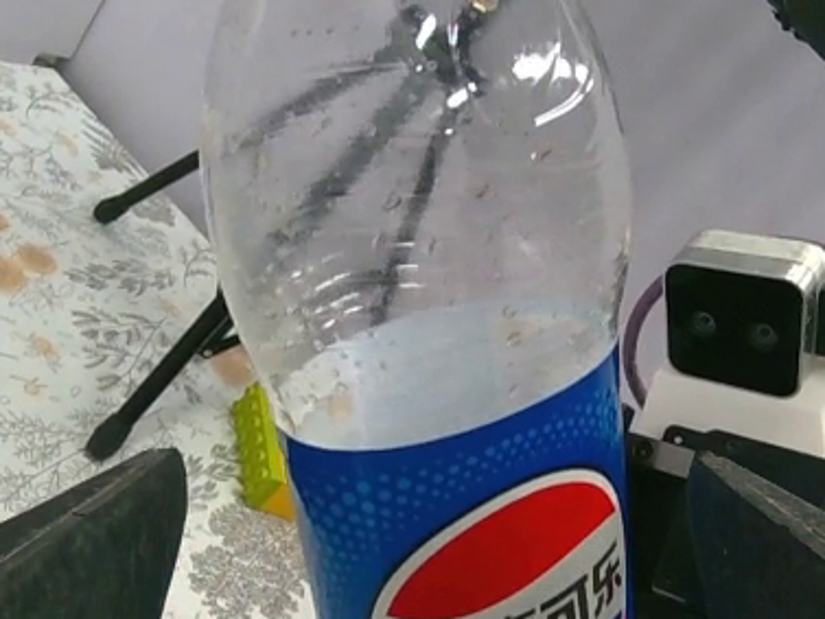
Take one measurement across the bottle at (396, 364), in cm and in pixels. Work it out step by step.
Actual size ≈ 5.5 cm
Edges: (260, 372), (614, 353)
Apparent size = √((614 - 260)² + (372 - 353)²) = 355 px
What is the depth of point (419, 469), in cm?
12.1
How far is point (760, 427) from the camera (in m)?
0.25
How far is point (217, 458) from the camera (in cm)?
59.0
